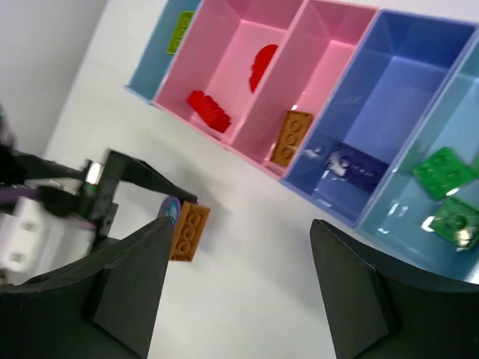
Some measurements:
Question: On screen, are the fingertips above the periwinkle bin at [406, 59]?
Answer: no

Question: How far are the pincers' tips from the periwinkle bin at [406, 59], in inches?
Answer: 10.0

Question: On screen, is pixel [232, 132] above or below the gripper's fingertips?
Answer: above

